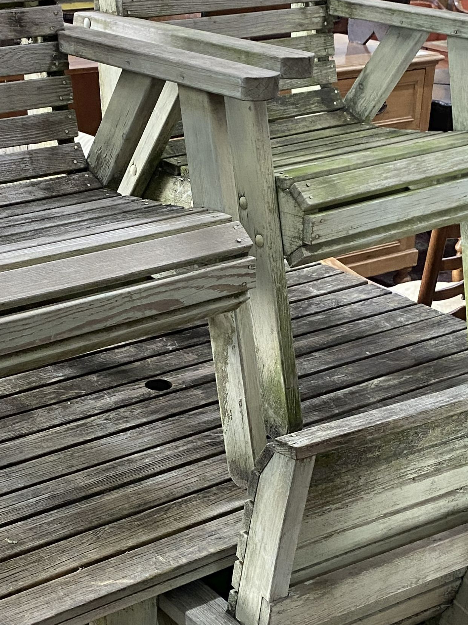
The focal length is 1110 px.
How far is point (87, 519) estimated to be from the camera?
64.2 inches

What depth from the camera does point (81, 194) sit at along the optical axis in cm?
222

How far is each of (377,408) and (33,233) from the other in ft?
2.22

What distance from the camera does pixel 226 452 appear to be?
1833 mm

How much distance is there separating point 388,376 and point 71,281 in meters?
0.85

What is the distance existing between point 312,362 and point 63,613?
0.91 metres

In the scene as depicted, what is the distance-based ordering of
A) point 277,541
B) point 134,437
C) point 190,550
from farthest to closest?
point 134,437 → point 190,550 → point 277,541

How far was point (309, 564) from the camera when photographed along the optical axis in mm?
1366

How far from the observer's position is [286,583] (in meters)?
1.31

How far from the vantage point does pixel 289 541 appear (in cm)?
126

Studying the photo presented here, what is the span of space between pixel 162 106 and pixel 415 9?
637 mm

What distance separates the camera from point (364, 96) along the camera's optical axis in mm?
2631

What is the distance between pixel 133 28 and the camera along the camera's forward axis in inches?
88.5

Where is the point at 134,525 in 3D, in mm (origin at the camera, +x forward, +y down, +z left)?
(1622, 317, 148)

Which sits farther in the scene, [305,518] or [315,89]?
[315,89]

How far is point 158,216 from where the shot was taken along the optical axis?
1.90 m

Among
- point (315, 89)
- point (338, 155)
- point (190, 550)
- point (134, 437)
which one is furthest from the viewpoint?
point (315, 89)

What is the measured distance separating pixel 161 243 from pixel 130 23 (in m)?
0.79

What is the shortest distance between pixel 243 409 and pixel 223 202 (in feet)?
1.11

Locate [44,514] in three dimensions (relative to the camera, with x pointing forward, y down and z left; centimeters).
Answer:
(164, 31, 29)

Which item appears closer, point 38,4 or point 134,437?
point 134,437

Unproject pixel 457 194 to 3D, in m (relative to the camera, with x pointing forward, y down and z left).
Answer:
(2.11, -0.22, -0.41)

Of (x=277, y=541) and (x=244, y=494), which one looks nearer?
(x=277, y=541)
